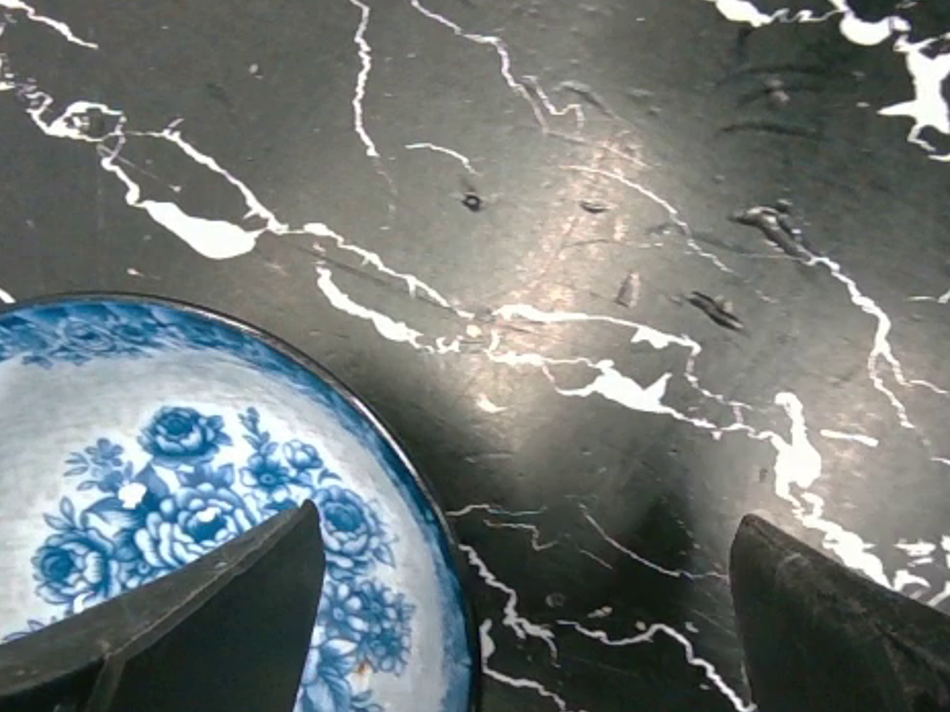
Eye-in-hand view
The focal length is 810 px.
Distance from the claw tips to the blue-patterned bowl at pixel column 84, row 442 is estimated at 8.8 cm.
